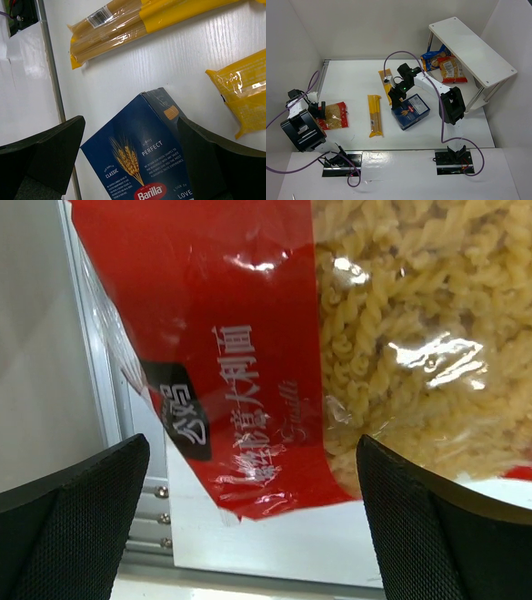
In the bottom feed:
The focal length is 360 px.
> Of the spot at pixel (270, 550) and the aluminium rail at (101, 406), which lies nearer to the camera?
The aluminium rail at (101, 406).
> Of the spot at pixel (151, 265) and the spot at pixel (0, 572), which lies nearer to the camera?
The spot at pixel (0, 572).
> Of the spot at pixel (65, 434) and the spot at pixel (456, 331), which lies nearer to the camera?
The spot at pixel (456, 331).
> does the camera sit more than 20 cm from the spot at pixel (428, 347)
No.
> The spot at pixel (486, 275) — depth?
10.6 cm.
> Any idea how far the spot at pixel (456, 331) is from the aluminium rail at (101, 406)?
19.2 cm.
